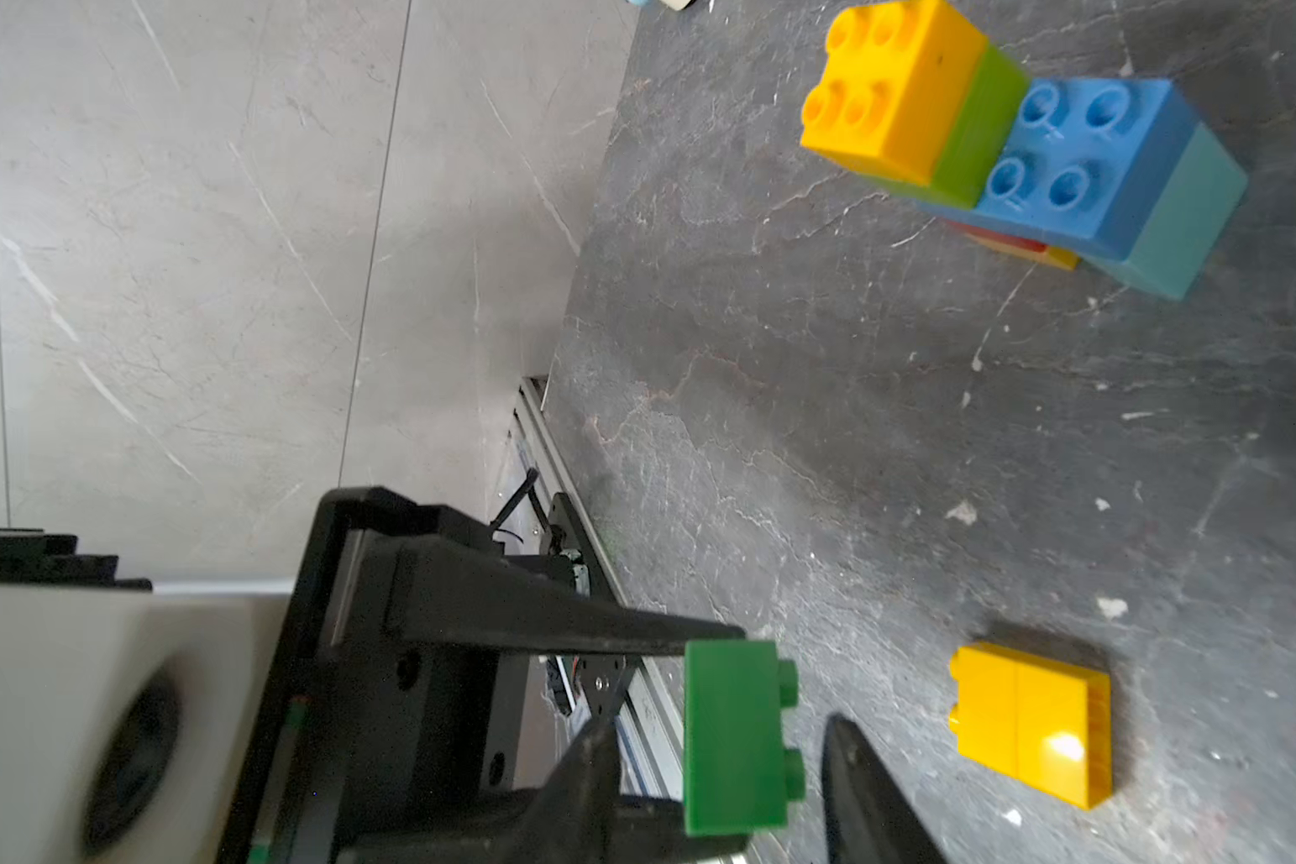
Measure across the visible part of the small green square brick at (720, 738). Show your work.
Physical span ~ 1.9 cm
Edge pixels: (685, 738), (781, 738)
Span in pixels = 781 - 685 = 96 px
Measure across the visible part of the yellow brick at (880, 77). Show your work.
Physical span ~ 3.6 cm
Edge pixels: (828, 56), (960, 110)
Span in pixels = sqrt((960 - 828)**2 + (110 - 56)**2) = 143 px
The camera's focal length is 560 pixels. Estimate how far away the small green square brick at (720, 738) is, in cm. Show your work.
Depth = focal length * physical span / span in pixels = 560 * 1.9 / 96 = 11.1 cm
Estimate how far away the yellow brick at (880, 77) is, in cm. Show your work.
Depth = focal length * physical span / span in pixels = 560 * 3.6 / 143 = 14.1 cm
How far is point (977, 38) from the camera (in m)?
0.13
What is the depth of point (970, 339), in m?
0.21
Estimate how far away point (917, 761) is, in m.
0.21
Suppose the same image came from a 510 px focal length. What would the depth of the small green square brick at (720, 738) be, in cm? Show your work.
Depth = focal length * physical span / span in pixels = 510 * 1.9 / 96 = 10.1 cm
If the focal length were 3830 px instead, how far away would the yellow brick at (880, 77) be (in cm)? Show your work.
Depth = focal length * physical span / span in pixels = 3830 * 3.6 / 143 = 96.4 cm
